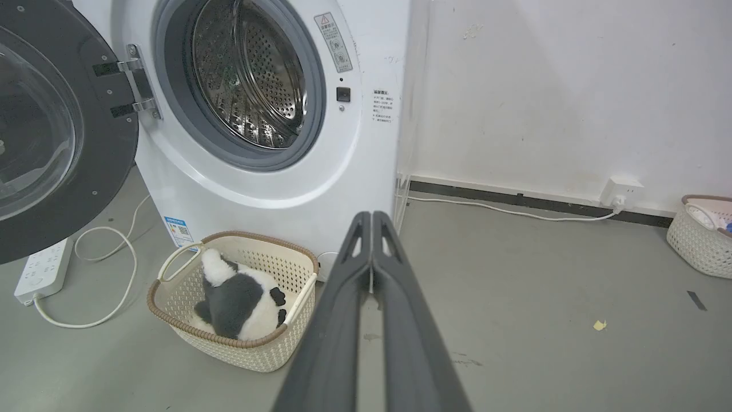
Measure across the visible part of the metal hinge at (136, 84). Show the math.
Physical span ≈ 11.3 cm
Edge pixels: (125, 49), (145, 110)
Apparent span = √((145 - 125)² + (110 - 49)²) = 64 px
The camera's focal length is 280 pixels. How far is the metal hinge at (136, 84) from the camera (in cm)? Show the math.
Depth = focal length × physical span / apparent span = 280 × 11.3 / 64 = 49.4 cm
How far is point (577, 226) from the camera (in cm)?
93.0
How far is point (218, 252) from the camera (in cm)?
61.6
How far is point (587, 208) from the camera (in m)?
0.95
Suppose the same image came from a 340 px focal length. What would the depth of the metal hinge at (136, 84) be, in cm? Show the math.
Depth = focal length × physical span / apparent span = 340 × 11.3 / 64 = 60.0 cm
